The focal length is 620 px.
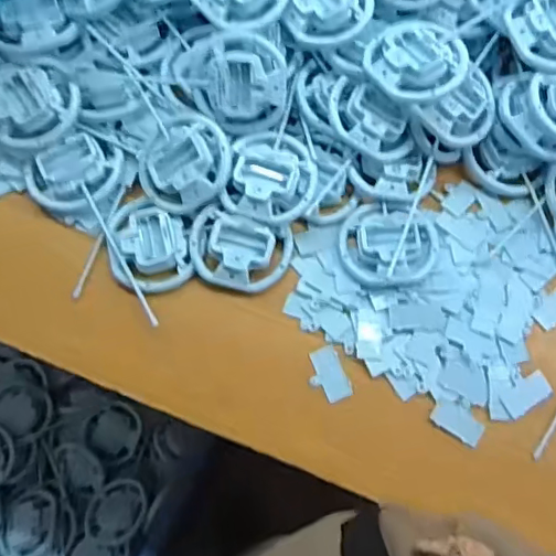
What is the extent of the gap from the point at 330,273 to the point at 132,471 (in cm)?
65.8

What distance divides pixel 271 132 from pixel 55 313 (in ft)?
0.965

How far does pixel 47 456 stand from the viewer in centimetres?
114.6

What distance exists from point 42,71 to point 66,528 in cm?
76.4

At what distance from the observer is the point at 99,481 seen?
3.667 ft

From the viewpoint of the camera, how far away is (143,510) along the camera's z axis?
107.4 cm

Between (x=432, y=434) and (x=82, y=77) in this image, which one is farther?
(x=82, y=77)

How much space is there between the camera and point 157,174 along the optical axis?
65.7 cm

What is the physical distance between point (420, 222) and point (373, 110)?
131mm

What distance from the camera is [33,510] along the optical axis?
1087 mm

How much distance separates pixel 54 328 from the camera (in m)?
0.673

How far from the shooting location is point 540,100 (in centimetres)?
61.5

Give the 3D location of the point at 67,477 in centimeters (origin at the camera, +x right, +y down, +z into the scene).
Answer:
(-35.4, 33.5, 114.5)

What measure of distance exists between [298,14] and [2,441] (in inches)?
34.36

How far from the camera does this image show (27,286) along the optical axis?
68.2cm

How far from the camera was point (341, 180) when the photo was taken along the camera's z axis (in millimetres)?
666

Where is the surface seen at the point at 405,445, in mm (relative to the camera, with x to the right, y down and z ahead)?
(127, 161, 616)

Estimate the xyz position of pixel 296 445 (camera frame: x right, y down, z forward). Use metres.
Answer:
(0.021, 0.160, 0.626)

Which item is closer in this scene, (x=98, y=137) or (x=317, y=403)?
(x=317, y=403)

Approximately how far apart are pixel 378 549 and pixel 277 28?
514 mm

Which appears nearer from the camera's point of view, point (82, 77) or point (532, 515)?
point (532, 515)
